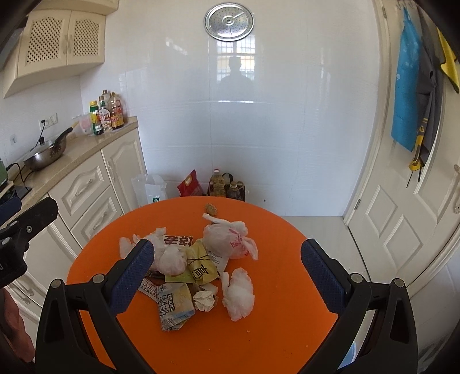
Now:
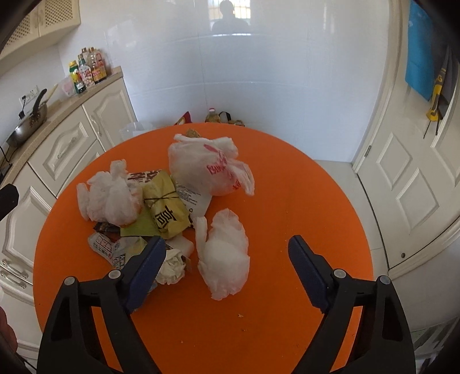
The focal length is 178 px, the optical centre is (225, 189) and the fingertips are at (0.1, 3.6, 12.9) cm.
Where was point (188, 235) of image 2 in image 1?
[216, 283]
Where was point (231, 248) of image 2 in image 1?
[243, 290]
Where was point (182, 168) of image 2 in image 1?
[213, 241]
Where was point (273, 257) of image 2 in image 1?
[269, 297]
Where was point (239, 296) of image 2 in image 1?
[247, 319]
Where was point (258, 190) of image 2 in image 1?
[259, 256]
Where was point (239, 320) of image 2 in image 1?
[247, 334]
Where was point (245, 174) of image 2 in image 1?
[252, 247]
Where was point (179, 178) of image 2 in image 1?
[208, 245]
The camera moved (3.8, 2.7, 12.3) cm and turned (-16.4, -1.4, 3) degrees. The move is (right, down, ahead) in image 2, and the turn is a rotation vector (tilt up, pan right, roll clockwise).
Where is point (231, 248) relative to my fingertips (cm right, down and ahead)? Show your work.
Match in image 1: (243, 290)
Lens distortion: too large to triangulate
Depth by eye ≈ 15.6 cm
Right of the camera ≈ 0.5 cm
Down from the camera ≈ 5.4 cm
Offset = (right, down, depth) - fingertips = (0.5, 5.4, 15.6) - (0.1, 3.6, 12.9) = (0.4, 1.8, 2.7) cm
Between the fingers? no
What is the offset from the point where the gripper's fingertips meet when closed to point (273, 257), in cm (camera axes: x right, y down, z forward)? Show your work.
Match in image 1: (269, 297)
Lens distortion: too large to triangulate
Depth by eye ≈ 18.4 cm
Right of the camera ≈ 5.4 cm
Down from the camera ≈ 7.7 cm
Offset = (right, down, depth) - fingertips = (5.4, 7.7, 18.4) - (0.1, 3.6, 12.9) = (5.3, 4.1, 5.5) cm
Between the fingers? no
